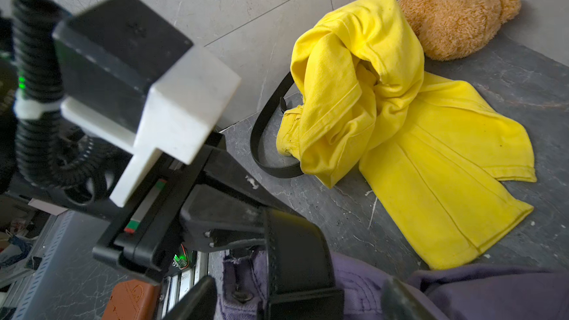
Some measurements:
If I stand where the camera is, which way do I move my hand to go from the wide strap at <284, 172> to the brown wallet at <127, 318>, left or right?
Left.
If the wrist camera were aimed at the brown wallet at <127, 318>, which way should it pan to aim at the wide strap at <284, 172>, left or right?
Right.
